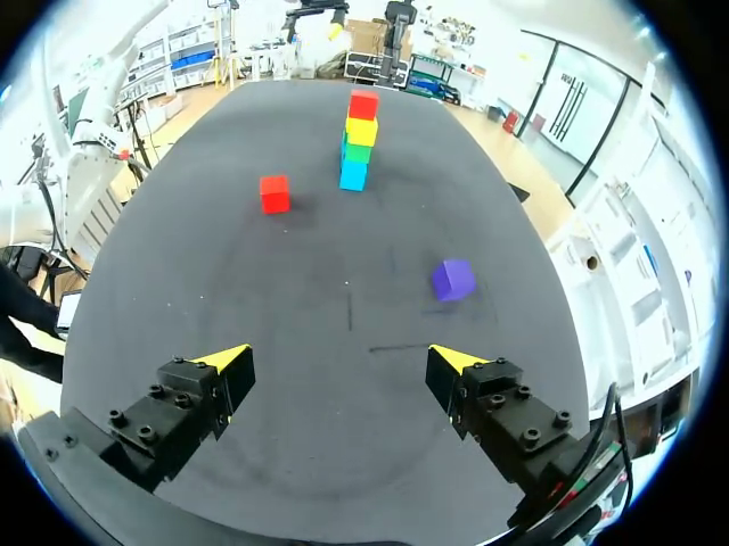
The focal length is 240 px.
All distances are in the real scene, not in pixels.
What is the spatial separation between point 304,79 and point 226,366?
4.256 m

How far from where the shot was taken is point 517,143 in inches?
109.47

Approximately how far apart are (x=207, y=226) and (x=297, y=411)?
0.695 ft

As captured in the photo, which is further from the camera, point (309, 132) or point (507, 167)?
point (507, 167)

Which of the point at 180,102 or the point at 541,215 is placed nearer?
the point at 541,215

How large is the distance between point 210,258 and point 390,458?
243 mm

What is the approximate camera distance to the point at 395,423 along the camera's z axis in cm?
15.4

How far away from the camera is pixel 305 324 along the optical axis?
19.3 centimetres

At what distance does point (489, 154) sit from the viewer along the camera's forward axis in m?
2.227

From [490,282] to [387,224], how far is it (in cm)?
13.7

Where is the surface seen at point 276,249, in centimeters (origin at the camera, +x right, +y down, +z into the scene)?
(-7.3, -1.6, 23.1)

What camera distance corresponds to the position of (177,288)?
0.626 ft

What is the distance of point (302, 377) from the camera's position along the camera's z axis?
0.553 ft

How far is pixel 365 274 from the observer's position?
22.8cm

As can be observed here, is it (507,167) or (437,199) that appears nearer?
(437,199)

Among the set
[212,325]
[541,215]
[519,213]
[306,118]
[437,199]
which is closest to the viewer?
[212,325]

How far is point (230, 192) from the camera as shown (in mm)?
270

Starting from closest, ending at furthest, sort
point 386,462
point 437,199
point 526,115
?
point 386,462 < point 437,199 < point 526,115

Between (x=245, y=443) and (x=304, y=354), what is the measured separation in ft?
0.294

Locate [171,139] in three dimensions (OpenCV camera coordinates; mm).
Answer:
(-1834, -1304, 1714)

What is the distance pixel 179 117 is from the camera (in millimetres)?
2018

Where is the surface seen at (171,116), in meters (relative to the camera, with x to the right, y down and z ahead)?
(-2.292, -1.923, 2.000)

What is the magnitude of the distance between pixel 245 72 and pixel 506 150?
397.1 centimetres
